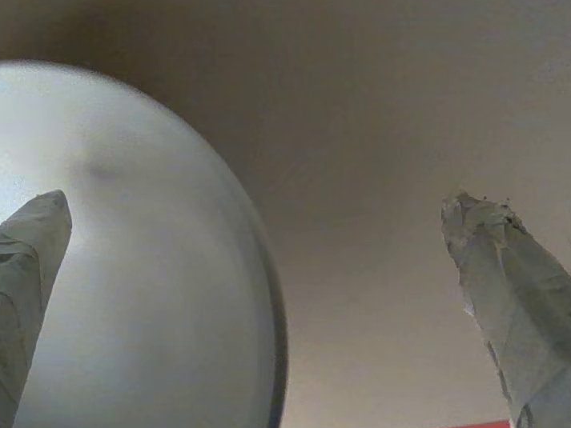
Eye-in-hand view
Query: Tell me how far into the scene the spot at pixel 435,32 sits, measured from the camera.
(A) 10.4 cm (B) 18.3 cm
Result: B
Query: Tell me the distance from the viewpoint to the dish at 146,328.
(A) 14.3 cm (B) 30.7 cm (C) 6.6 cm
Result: A
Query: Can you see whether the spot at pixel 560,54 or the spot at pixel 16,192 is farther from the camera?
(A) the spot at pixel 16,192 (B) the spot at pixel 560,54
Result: B
